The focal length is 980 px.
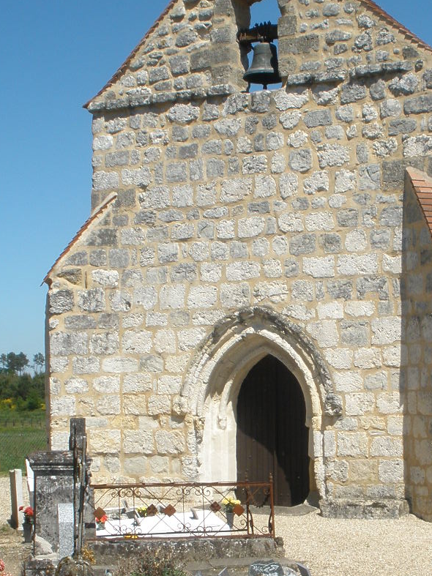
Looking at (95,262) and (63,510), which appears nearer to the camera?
(63,510)

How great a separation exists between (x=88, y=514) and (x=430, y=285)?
4.60m

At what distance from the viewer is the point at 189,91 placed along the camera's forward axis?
13164 millimetres

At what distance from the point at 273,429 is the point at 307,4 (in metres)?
5.57

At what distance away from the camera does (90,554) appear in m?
5.72

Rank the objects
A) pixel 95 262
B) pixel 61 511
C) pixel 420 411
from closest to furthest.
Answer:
1. pixel 61 511
2. pixel 420 411
3. pixel 95 262

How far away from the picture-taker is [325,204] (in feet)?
40.1

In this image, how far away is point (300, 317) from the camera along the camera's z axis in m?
12.2

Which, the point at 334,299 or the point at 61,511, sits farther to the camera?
the point at 334,299

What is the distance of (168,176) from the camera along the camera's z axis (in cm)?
1322

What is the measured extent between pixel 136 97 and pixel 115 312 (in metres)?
2.89

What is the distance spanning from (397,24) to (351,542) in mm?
6191

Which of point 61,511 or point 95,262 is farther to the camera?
point 95,262

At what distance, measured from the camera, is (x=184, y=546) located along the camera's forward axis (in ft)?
30.0

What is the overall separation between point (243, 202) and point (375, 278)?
2.03 meters

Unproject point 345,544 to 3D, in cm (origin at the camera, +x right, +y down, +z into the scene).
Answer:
(136, 271, 1014)

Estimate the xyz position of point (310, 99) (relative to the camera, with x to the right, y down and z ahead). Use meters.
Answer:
(1.19, -2.33, 12.46)

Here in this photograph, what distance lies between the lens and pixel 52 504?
28.7ft

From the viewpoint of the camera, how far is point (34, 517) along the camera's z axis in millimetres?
8809

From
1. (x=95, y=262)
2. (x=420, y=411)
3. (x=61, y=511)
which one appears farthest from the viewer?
(x=95, y=262)

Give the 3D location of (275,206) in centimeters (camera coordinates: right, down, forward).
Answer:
(76, -101, 1249)

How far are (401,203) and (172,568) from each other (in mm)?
5915

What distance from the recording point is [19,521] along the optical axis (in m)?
12.6
